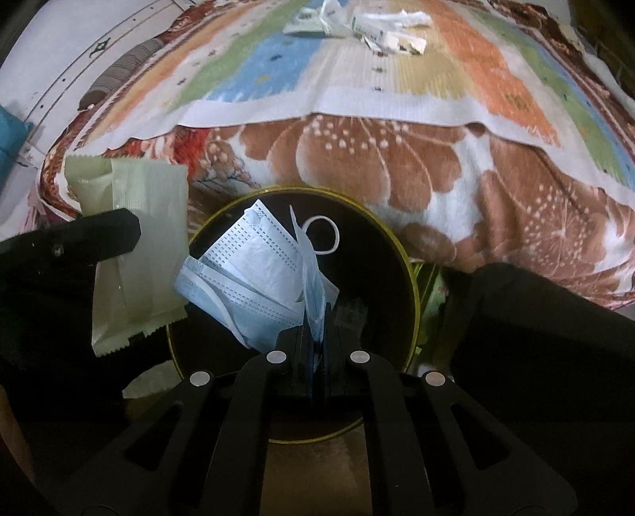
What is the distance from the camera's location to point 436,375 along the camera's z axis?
64 millimetres

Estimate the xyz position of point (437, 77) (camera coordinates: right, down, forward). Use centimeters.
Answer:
(13.5, -19.1, 19.3)

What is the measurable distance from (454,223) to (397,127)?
4.05 inches

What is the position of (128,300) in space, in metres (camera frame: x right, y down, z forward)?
(-0.086, 0.023, 0.087)

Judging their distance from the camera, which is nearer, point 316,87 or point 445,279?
point 316,87

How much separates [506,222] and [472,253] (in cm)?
6.2

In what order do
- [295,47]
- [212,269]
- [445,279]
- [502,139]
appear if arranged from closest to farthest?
1. [212,269]
2. [502,139]
3. [295,47]
4. [445,279]

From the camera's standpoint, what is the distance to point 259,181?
0.768 ft

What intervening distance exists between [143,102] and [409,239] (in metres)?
0.514

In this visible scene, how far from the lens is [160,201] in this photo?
0.316 feet

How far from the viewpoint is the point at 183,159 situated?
0.237 m

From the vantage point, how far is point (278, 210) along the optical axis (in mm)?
248

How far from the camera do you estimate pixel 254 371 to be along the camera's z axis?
7.1 cm

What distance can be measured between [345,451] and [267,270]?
0.221 meters

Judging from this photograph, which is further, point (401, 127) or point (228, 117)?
point (228, 117)

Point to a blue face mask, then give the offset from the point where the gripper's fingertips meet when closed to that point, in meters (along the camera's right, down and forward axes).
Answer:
[254, 278], offset (-0.033, -0.022, -0.002)

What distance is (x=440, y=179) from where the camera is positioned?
0.599 feet

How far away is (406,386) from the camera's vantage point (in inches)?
2.66
